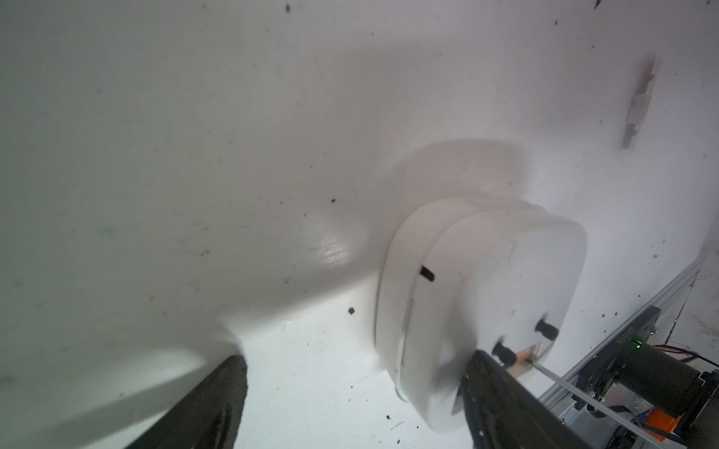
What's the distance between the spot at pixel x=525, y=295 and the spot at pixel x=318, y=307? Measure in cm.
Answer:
7.9
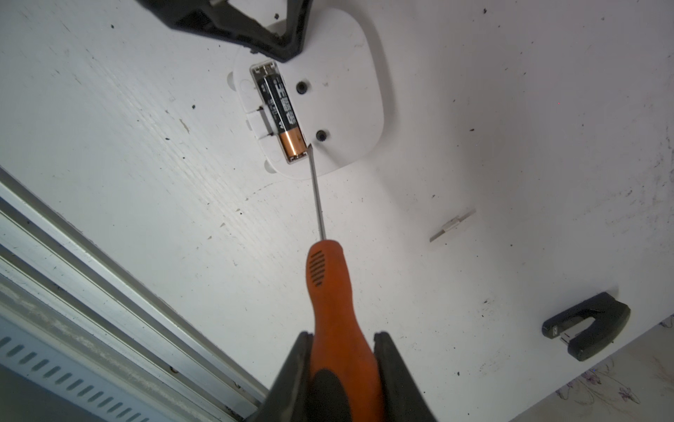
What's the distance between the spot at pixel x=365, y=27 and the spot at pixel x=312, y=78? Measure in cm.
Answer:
7.0
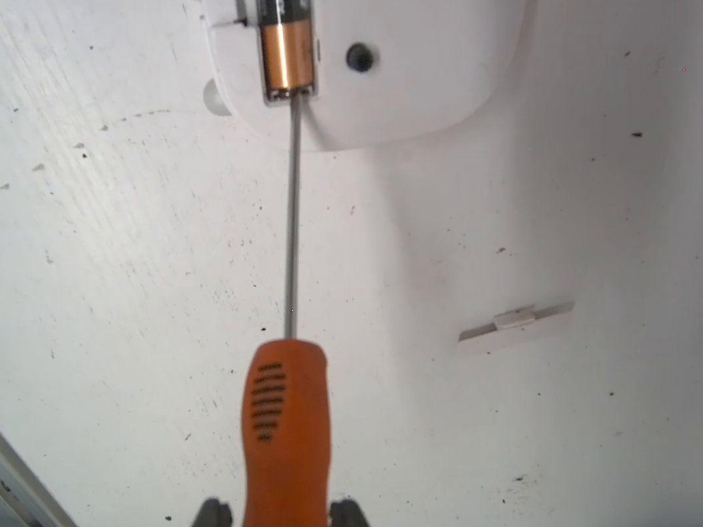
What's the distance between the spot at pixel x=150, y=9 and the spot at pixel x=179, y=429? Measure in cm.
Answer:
18.8
